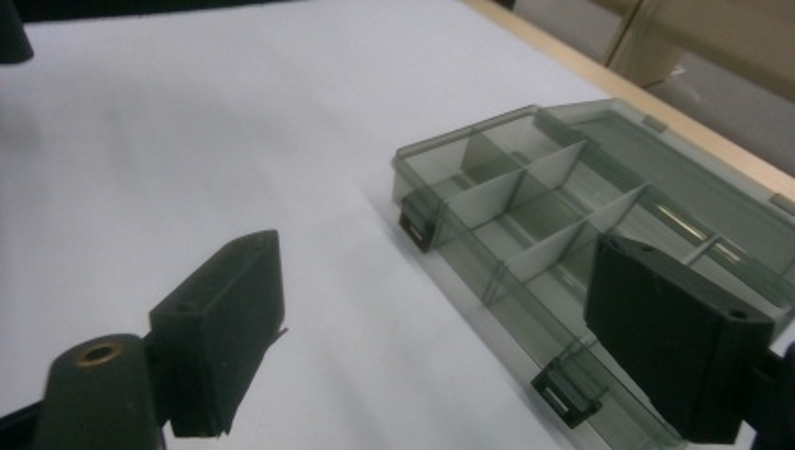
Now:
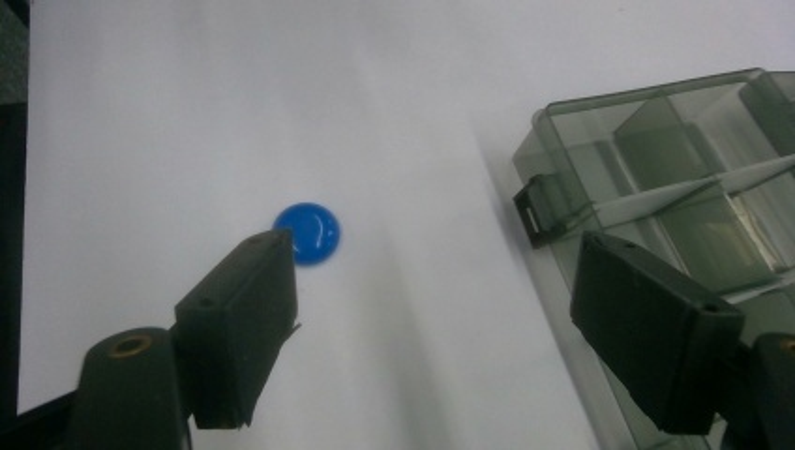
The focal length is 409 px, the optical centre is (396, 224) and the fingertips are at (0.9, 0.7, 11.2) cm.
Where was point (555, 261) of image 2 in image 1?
[444, 259]
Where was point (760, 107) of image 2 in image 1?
[548, 129]
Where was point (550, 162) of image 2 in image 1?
[409, 185]
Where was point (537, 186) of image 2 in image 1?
[406, 204]
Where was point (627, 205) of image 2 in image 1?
[474, 201]
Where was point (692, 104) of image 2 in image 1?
[506, 136]
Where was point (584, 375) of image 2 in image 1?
[487, 331]
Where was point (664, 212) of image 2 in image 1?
[512, 208]
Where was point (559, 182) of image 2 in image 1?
[418, 195]
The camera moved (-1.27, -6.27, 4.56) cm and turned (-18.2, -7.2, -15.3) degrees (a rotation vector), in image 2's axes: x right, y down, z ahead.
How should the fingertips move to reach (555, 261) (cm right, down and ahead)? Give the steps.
In image 1: (444, 259)
Lens distortion: small
Corrected for the turn = (444, 259) rotated by (18.2, 7.2, 15.3) degrees = (505, 147)
Shift in y = 147 - 261 = -114 px
Pixels from centre = 147 - 224 = -77 px
Depth = (focal length * move down - pixels from centre * move ahead) / shift = (409 * (-6.27) - (-77) * 4.56) / (-114) = (-2564.43 - (-351.12)) / (-114) = -2213.31 / (-114) = 19.4 cm
Right of the camera = (x - centre x) * depth / focal length = (555 - 396) * 19.4 / 409 = 7.5 cm
Down from the camera = (y - centre y) * depth / focal length = (261 - 224) * 19.4 / 409 = 1.8 cm
Offset = (right, down, depth) - fingertips = (7.5, 1.8, 19.4) - (0.9, 0.7, 11.2) = (6.6, 1.1, 8.2) cm
Between the fingers? no
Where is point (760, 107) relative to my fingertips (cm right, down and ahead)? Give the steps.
In image 1: (548, 129)
Lens distortion: small
Corrected for the turn = (548, 129) rotated by (18.2, 7.2, 15.3) degrees = (677, 28)
Shift in x = 677 - 760 = -83 px
Pixels from centre = 677 - 396 = 281 px
Depth = (focal length * move right - pixels from centre * move ahead) / shift = (409 * (-1.27) - 281 * 4.56) / (-83) = (-519.43 - 1281.36) / (-83) = -1800.79 / (-83) = 21.7 cm
Right of the camera: about 19.5 cm
Down from the camera: about -6.3 cm
Offset = (right, down, depth) - fingertips = (19.5, -6.3, 21.7) - (0.9, 0.7, 11.2) = (18.6, -7.0, 10.5) cm
Between the fingers? no
